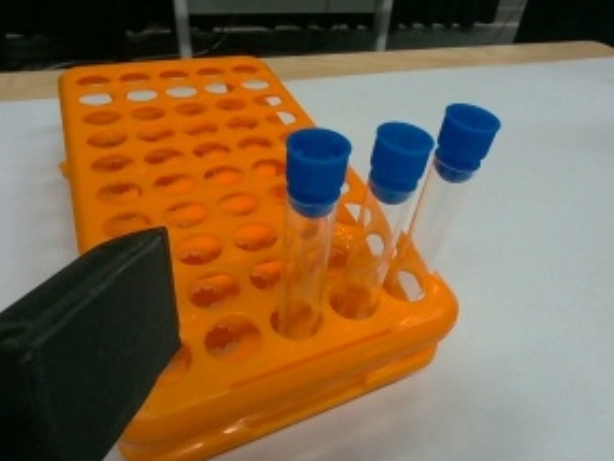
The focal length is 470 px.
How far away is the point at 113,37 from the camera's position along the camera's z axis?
1.559m

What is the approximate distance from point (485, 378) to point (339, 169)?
142 mm

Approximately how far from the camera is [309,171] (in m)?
0.113

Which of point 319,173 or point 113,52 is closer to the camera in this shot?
point 319,173

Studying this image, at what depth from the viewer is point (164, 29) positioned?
200.9cm

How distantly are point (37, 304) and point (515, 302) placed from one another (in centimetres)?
22.8

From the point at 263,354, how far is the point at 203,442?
0.037 m

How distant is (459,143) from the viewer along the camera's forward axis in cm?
13.0

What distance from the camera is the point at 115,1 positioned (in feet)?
4.805

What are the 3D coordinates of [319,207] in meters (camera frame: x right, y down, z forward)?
(0.004, -0.006, 0.122)

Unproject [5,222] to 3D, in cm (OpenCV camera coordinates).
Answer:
(-15.8, -0.4, 26.4)

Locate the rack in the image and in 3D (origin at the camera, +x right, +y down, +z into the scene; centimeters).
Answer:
[216,238], at (-3.6, 0.3, 19.5)

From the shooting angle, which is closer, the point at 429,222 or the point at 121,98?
the point at 429,222

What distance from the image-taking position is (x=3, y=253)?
0.249 metres

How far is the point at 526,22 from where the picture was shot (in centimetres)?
142.3

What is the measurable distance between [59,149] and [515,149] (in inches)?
12.85

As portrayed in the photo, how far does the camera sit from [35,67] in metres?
1.761

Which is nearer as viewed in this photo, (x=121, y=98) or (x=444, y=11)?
(x=121, y=98)
